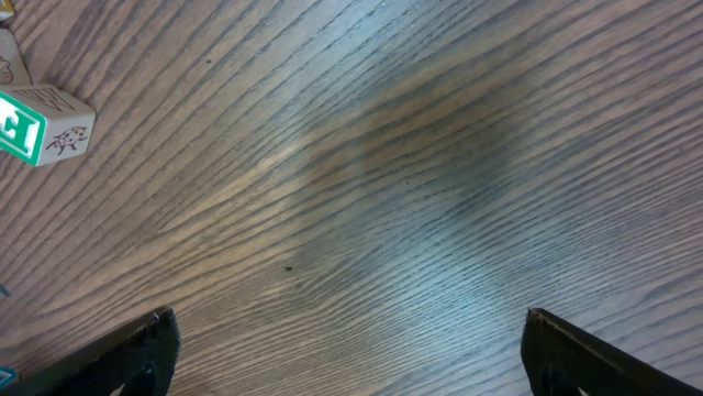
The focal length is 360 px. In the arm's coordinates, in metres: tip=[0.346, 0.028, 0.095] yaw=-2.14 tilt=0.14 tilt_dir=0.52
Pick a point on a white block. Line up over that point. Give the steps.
White block: at (47, 120)
Where the gripper would land: (374, 193)
Error right in the picture ≈ -0.159 m
Error up in the picture ≈ 0.039 m
Picture right, in the arm's axes = (cos(yaw), sin(yaw)) = (cos(-2.14), sin(-2.14)) = (-0.539, -0.842)
Picture up, in the arm's axes = (-sin(yaw), cos(yaw)) = (0.842, -0.539)
Move = error right · picture right + error up · picture up = -0.159 · (-0.539, -0.842) + 0.039 · (0.842, -0.539) = (0.119, 0.113) m
Target = tip + move = (0.346, 0.028) + (0.119, 0.113) = (0.465, 0.141) m
Distance to move = √(0.119² + 0.113²) = 0.164 m
Lined up already (within 0.02 m)? 0.164 ≥ 0.02, so no
